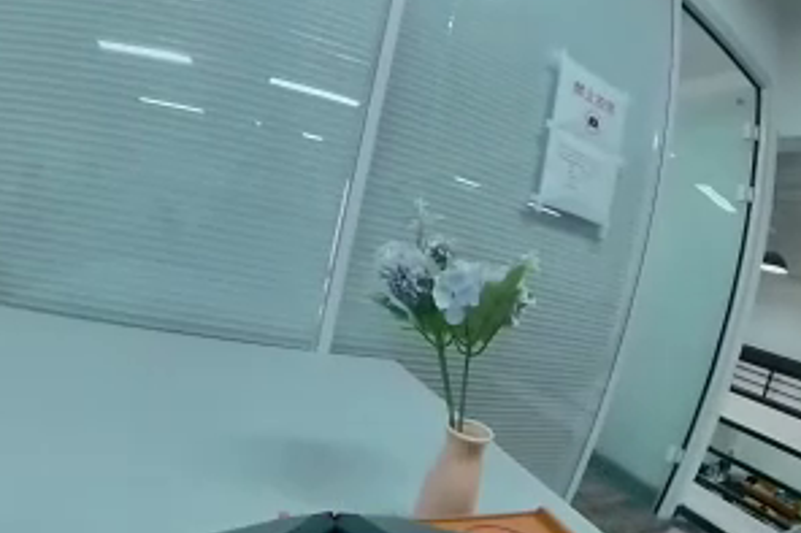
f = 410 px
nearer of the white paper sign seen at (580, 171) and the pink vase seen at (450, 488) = The pink vase.
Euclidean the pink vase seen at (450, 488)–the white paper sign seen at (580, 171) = 115.2 centimeters.
